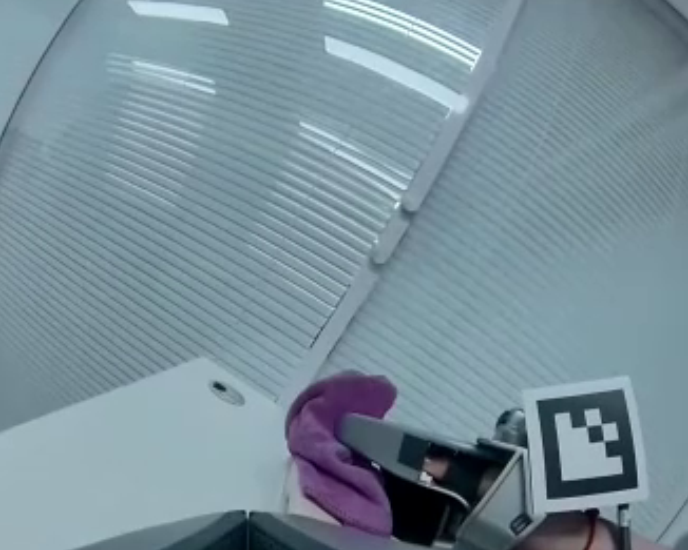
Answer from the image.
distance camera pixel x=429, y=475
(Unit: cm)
17.9 cm
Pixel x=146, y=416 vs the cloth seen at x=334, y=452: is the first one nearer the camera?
no
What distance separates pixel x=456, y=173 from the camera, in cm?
63.9 cm
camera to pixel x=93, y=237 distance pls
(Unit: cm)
59.2 cm
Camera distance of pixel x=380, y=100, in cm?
64.0 cm
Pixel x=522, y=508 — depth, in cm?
13.5 cm
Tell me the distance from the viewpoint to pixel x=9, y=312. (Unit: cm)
56.5 cm
